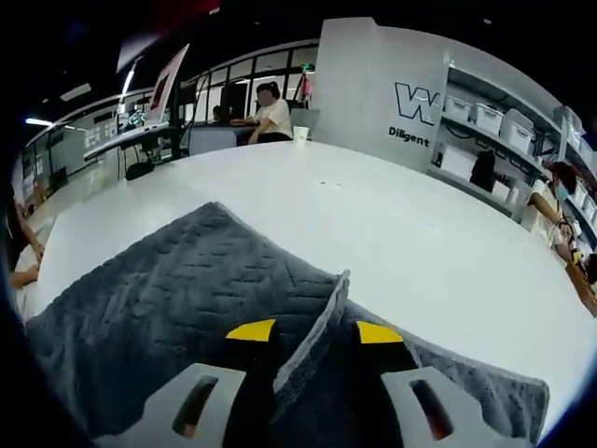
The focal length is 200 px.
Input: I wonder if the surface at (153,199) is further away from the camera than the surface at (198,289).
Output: Yes
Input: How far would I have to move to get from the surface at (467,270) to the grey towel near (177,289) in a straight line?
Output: From the surface at (467,270) to the grey towel near (177,289) it is 33.6 centimetres.
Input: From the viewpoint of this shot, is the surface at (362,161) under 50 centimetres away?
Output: No
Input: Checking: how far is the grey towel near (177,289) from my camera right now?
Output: The distance from the camera to the grey towel near (177,289) comes out to 12.6 centimetres.
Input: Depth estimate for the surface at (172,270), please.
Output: Looking through the camera, the surface at (172,270) is about 13.9 centimetres away.
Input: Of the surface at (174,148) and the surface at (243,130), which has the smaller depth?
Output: Of the surface at (243,130) and the surface at (174,148), the one nearer the lens is the surface at (174,148).
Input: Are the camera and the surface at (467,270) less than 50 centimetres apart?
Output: Yes
